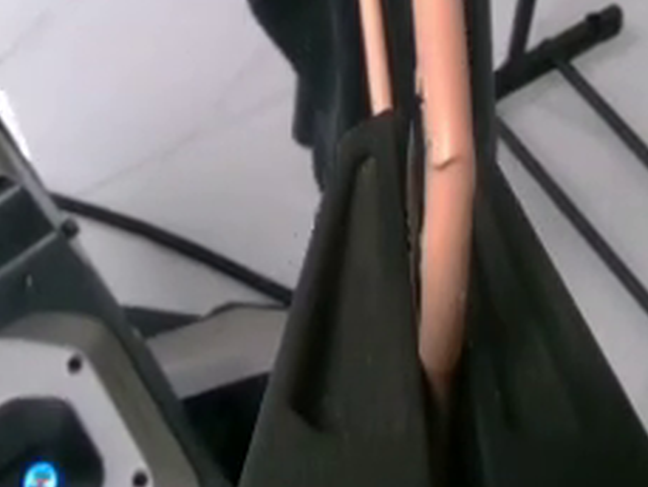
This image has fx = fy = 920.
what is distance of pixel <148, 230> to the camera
Close to 124.8 centimeters.
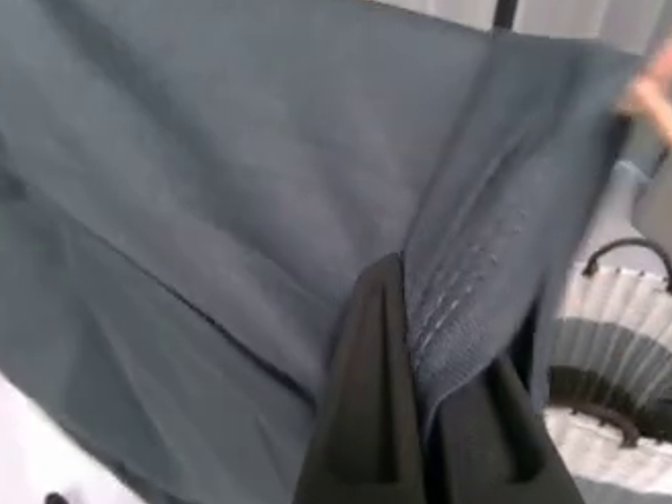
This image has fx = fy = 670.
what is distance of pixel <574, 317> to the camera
Close to 114.9 centimeters.
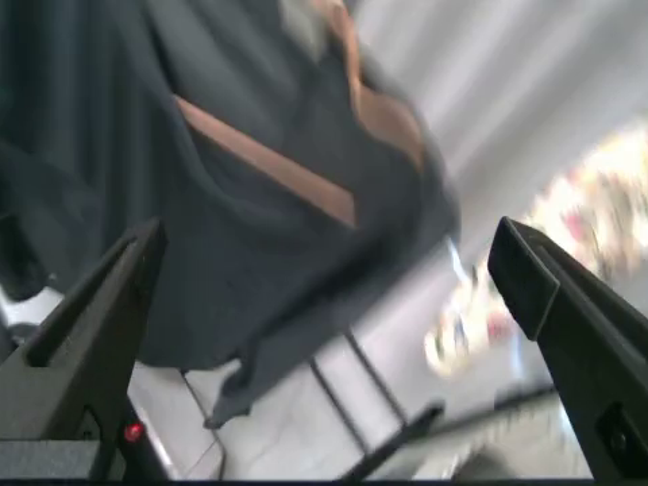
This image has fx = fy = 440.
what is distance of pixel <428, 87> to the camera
Close to 144.6 centimeters.
